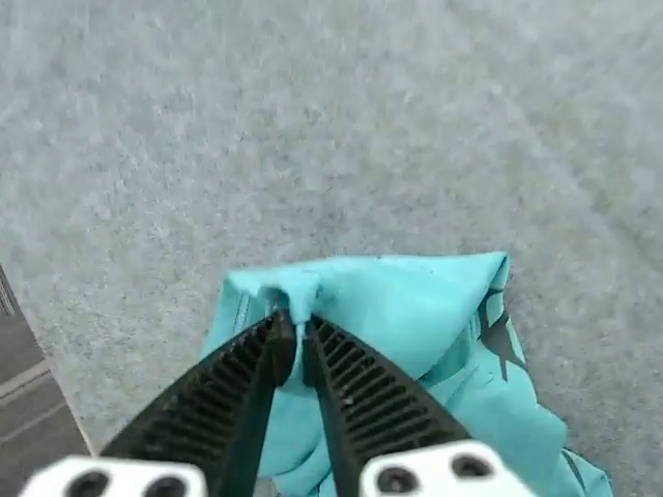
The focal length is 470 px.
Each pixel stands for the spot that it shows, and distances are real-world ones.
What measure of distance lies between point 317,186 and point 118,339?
0.137 meters

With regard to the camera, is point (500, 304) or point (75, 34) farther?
point (75, 34)

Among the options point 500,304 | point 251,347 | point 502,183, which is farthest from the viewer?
point 502,183

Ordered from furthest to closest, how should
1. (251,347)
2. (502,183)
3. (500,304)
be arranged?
(502,183)
(500,304)
(251,347)

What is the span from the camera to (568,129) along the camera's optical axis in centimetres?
26.1

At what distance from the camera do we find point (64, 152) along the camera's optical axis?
0.276m

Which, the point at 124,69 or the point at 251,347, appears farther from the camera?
the point at 124,69

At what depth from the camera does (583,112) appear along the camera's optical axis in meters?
0.262

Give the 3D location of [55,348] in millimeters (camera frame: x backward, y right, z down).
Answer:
(-259, -145, 57)

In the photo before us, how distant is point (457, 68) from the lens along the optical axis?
0.888ft

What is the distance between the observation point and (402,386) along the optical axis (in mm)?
97

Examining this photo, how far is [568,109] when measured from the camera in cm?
26.3

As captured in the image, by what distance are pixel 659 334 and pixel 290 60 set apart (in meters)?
0.248

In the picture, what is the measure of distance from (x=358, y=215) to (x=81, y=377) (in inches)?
6.84

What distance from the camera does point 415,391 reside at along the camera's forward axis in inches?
3.73

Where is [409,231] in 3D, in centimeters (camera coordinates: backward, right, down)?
(-25.6, 4.9, -0.7)

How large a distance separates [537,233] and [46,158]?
0.917 ft

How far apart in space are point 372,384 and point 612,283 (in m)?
0.205

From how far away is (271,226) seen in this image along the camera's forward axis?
0.261m

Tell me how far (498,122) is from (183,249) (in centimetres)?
18.9

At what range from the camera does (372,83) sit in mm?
272

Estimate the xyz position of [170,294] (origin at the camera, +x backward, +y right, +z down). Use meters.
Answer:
(-0.258, -0.081, 0.027)
